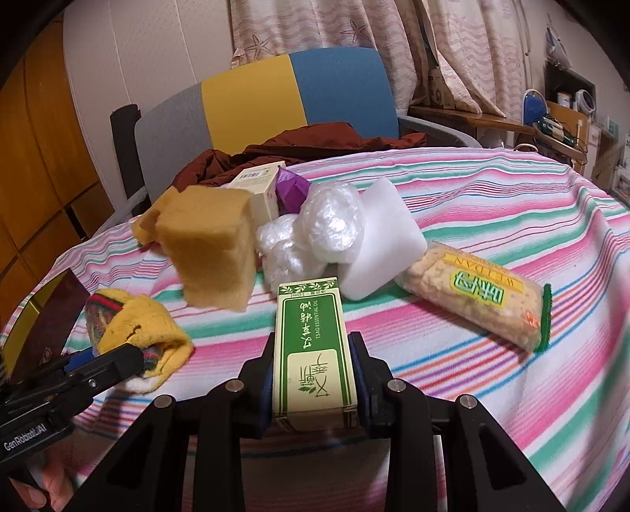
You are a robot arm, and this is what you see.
| measured depth of the cracker packet near x=477, y=295 | 4.3 inches |
| closer: the white foam block near x=386, y=244 or the chair near x=295, y=91 | the white foam block |
| depth at the spot at x=319, y=166 | 14.2 inches |
| depth excess of the spot at x=221, y=163 over the spot at x=506, y=270 | 16.6 inches |
| the yellow sponge near x=213, y=252 depth from viewpoint | 5.1 inches |
| the spot at x=398, y=157 depth | 13.6 inches |
